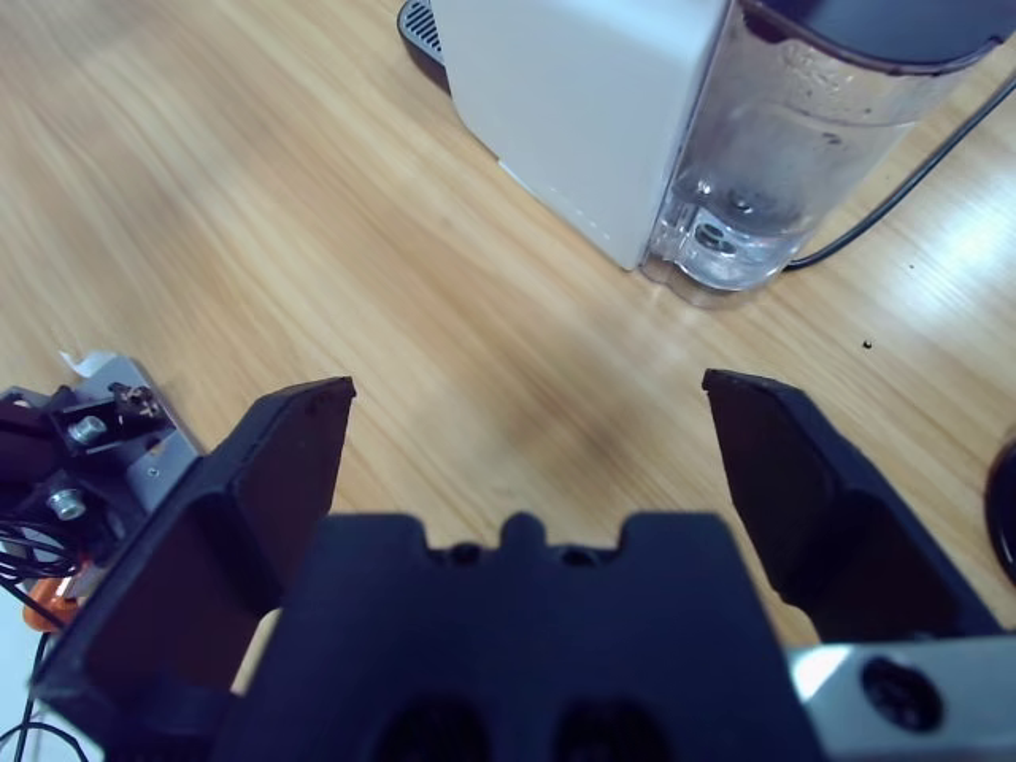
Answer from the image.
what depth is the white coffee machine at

19.6 cm

